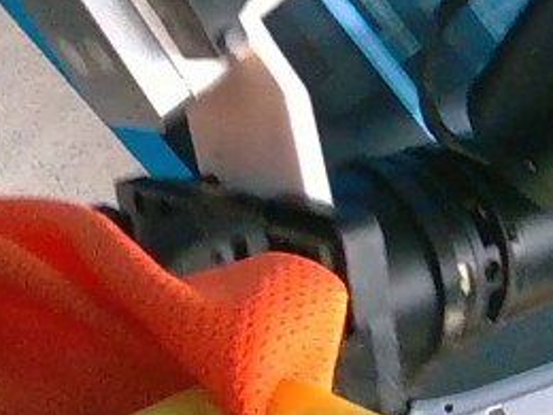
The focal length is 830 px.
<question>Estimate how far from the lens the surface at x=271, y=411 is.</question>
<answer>0.081 meters.</answer>
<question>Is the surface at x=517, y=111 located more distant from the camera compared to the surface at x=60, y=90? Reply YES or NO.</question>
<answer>NO.</answer>
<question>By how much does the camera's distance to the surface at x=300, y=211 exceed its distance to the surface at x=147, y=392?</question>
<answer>0.083 meters.</answer>
